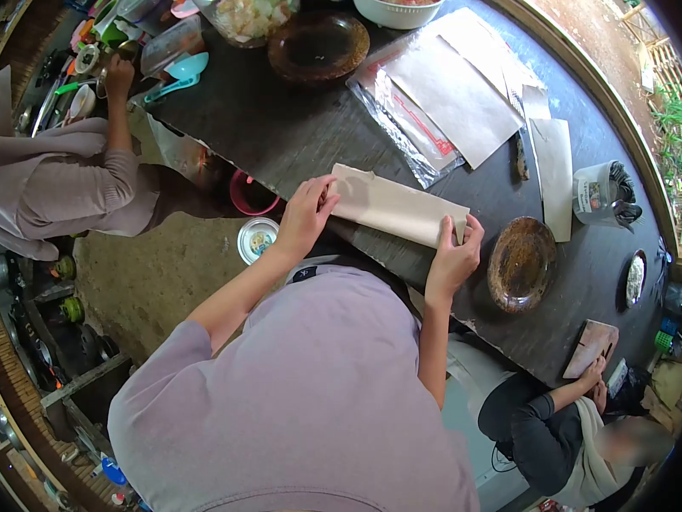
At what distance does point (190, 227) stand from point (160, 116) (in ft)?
3.666

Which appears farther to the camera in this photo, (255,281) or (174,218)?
(174,218)

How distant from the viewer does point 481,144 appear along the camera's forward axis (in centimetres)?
43.0

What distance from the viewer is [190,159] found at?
105.8 centimetres

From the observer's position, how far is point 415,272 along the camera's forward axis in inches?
19.01

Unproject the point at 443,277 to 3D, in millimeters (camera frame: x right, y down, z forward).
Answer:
(168, 37, 408)

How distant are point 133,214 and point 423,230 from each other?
2.423ft

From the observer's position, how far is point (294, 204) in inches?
16.26

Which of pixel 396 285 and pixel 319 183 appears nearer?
pixel 319 183

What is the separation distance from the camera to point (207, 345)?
0.324 meters

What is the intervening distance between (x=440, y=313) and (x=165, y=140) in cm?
112.4

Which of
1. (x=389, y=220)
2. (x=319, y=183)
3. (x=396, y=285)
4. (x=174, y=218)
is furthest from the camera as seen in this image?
(x=174, y=218)

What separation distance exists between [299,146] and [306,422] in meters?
0.444

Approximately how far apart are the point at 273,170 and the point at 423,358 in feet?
1.457

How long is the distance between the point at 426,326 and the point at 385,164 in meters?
0.299

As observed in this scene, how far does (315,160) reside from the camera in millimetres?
463

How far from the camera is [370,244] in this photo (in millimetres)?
478

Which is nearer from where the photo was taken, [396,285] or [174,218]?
[396,285]

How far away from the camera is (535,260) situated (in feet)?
1.471

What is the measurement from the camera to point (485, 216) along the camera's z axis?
0.454 meters

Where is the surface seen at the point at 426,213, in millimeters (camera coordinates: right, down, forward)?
(156, -77, 458)

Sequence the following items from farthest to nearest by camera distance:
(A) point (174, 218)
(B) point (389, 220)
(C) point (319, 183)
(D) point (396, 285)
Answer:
(A) point (174, 218), (D) point (396, 285), (B) point (389, 220), (C) point (319, 183)

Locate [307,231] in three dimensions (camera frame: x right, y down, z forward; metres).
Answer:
(-0.054, -0.039, 0.416)
